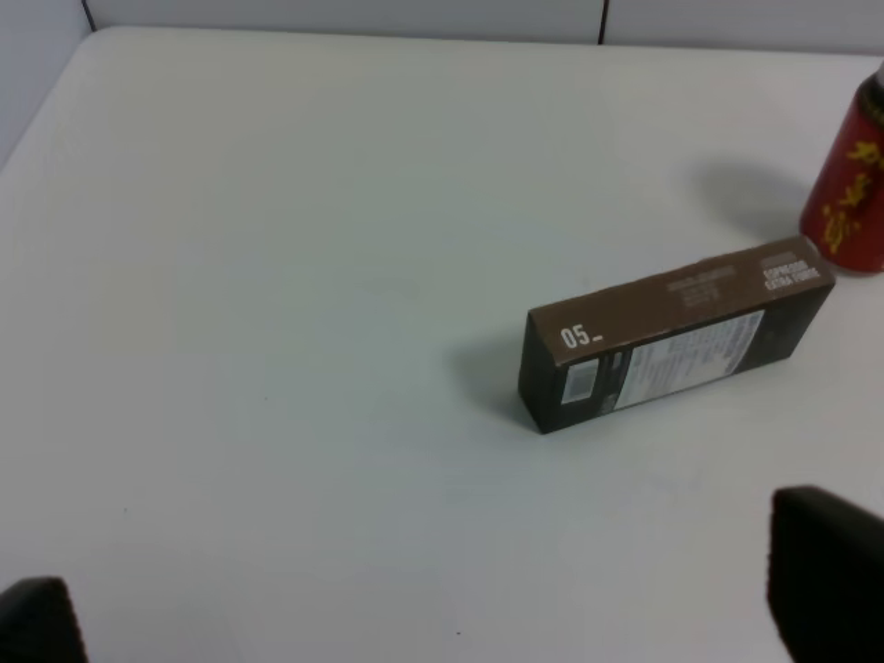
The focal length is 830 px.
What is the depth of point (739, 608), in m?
0.370
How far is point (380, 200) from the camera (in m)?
0.539
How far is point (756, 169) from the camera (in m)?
0.558
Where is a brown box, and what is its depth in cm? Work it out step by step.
Location: (677, 330)
Endpoints: (518, 377), (835, 284)
Size in the image = √((835 − 518)² + (377 − 284)²) = 330 px
True size ≈ 15.9 cm
Distance from the camera = focal length × true size ÷ size in the image = 830 × 15.9 ÷ 330 = 40.0 cm
